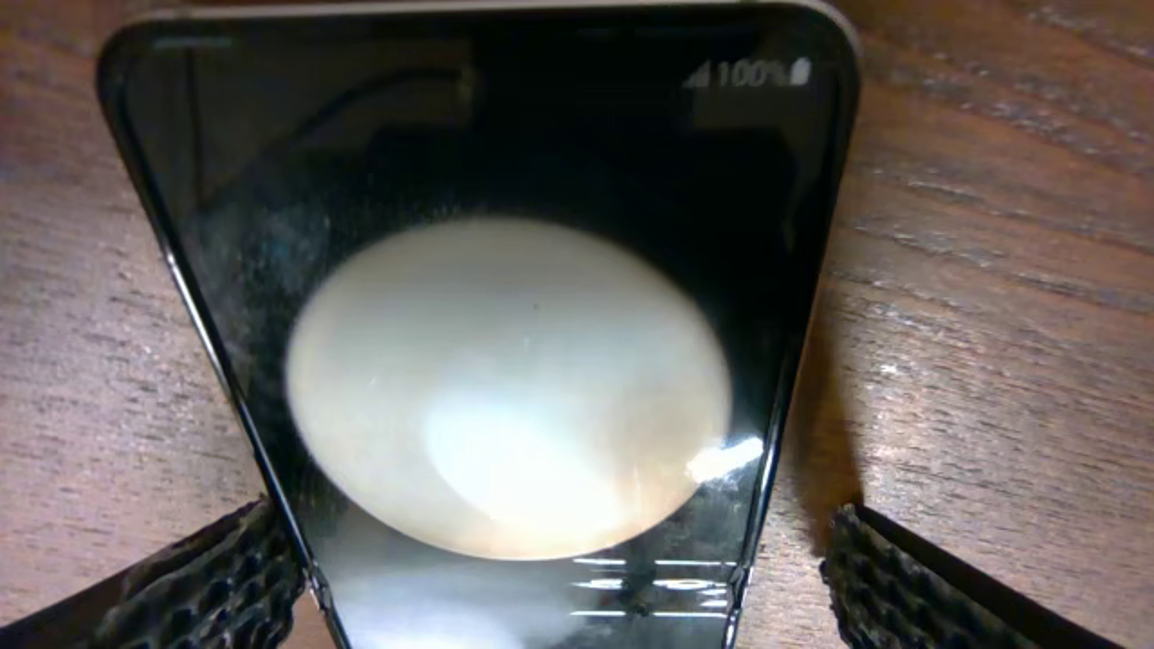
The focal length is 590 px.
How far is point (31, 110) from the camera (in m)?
0.064
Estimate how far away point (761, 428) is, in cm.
7.7
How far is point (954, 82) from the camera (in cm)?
6.2
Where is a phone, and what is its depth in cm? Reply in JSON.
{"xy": [334, 127], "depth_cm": 5.6}
